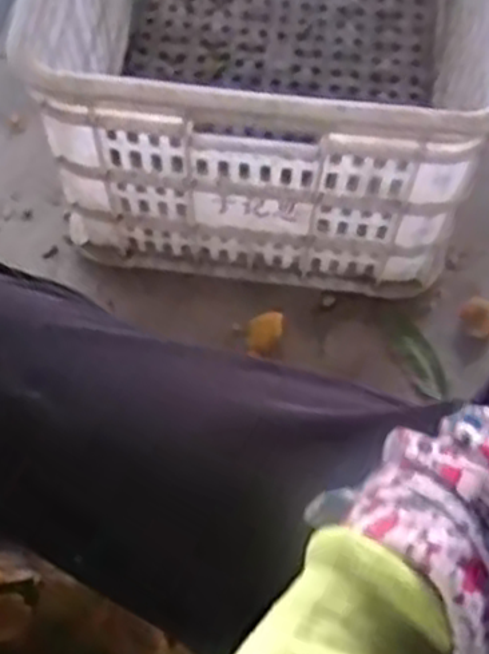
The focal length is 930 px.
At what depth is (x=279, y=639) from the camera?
0.834 ft

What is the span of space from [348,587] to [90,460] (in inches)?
5.43

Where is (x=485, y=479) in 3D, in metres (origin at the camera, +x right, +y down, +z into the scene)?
(0.068, 0.043, 0.267)

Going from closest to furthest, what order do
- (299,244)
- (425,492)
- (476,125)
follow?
(425,492) < (476,125) < (299,244)

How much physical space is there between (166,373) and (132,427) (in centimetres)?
2.7

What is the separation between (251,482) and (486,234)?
54.4 centimetres

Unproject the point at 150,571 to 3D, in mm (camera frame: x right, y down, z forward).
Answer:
(-38, 97, 374)

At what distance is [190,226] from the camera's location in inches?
32.17

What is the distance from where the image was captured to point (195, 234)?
2.720ft

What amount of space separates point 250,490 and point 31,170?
629 millimetres

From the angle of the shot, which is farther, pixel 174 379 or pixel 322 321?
pixel 322 321

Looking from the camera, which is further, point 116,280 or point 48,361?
point 116,280

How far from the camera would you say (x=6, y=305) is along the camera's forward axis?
37.1cm

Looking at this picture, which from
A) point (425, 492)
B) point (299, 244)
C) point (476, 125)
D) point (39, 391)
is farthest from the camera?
point (299, 244)

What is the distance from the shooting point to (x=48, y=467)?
368mm

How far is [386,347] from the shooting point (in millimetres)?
855

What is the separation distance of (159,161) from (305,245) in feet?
0.53

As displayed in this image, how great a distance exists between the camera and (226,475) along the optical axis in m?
0.37

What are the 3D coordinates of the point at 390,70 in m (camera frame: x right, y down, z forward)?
(0.153, -0.269, 0.974)

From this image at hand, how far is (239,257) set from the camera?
0.85 meters

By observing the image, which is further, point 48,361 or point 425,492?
point 48,361

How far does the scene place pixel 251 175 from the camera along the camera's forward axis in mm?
720

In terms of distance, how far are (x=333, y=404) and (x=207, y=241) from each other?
0.46 m
